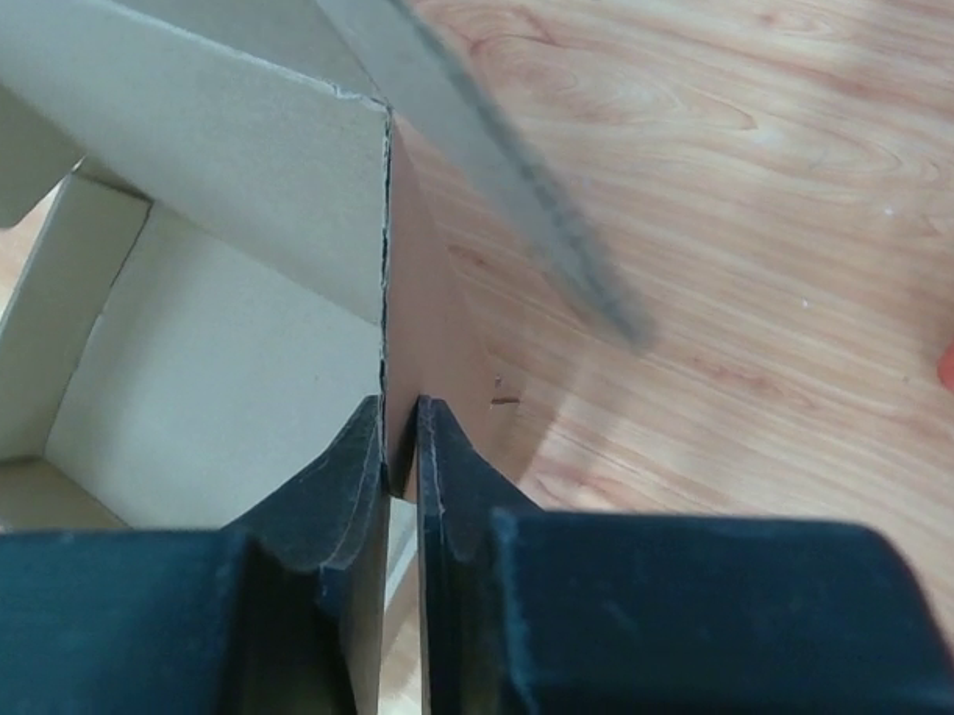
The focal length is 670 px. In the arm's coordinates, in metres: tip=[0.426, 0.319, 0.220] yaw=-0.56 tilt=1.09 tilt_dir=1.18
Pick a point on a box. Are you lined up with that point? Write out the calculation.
Box: at (234, 297)
Where the gripper would land, going straight down: (518, 440)
Offset right in the image: about -0.159 m
Offset up in the image: about 0.084 m
Image right, in the arm's axes = (cos(yaw), sin(yaw)) = (cos(-0.56), sin(-0.56)) = (0.847, -0.531)
Image up, in the arm's axes = (-sin(yaw), cos(yaw)) = (0.531, 0.847)
Move = offset right * image right + offset up * image up = -0.159 * (0.847, -0.531) + 0.084 * (0.531, 0.847) = (-0.090, 0.156) m
Goal = tip + move = (0.426, 0.319) + (-0.090, 0.156) = (0.336, 0.475) m
Distance to move = sqrt((-0.090)^2 + 0.156^2) = 0.180 m
Lined up (within 0.02 m)? 0.180 >= 0.02, so no
